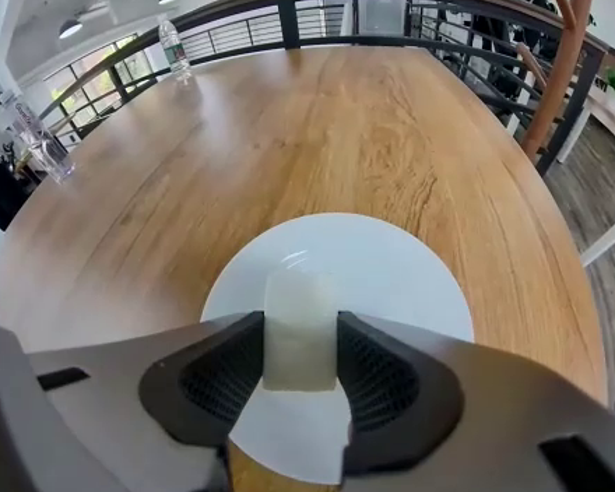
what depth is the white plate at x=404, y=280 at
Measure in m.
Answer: About 0.12 metres.
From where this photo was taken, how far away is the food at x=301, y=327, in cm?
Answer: About 10 centimetres from the camera.
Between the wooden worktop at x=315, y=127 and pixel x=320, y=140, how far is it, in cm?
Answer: Estimated: 3 centimetres.
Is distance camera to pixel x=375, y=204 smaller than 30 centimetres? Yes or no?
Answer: Yes.
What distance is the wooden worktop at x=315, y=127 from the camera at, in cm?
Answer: 23 centimetres.
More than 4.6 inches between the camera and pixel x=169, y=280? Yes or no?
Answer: Yes.
